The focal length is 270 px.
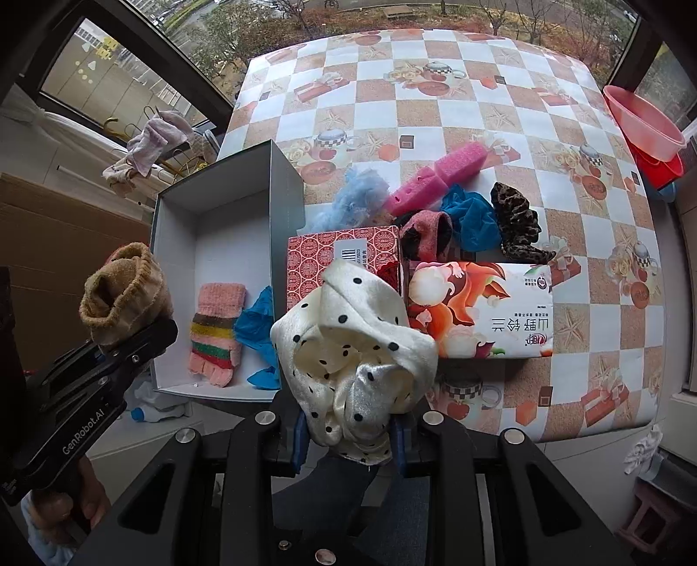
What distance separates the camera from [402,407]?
0.080 m

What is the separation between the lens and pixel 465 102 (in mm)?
308

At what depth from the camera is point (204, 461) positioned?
0.061 metres

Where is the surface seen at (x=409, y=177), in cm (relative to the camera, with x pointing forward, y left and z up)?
(32.0, -7.5, 15.7)

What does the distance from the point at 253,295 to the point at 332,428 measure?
0.970 feet

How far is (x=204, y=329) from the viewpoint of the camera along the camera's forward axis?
33.0 cm

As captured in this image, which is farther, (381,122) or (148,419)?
(148,419)

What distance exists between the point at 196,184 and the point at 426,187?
0.302m

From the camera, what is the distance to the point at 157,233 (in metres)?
0.299

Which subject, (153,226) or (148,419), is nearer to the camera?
(153,226)

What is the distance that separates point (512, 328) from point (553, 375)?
0.123m

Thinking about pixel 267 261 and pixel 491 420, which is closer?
pixel 491 420

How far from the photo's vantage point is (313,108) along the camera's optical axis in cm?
36.5

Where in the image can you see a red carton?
(343, 252)

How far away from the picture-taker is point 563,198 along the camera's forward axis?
0.265m

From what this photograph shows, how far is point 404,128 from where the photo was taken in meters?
0.327

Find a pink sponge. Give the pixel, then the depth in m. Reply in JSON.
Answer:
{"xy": [436, 181], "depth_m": 0.257}

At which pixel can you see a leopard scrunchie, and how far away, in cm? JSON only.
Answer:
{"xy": [516, 217], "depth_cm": 22.0}

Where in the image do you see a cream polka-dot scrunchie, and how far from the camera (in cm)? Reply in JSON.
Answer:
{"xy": [353, 347], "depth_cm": 8.2}

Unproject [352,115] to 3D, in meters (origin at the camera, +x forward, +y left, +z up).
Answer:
(0.348, -0.001, 0.284)

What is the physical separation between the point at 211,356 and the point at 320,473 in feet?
0.902
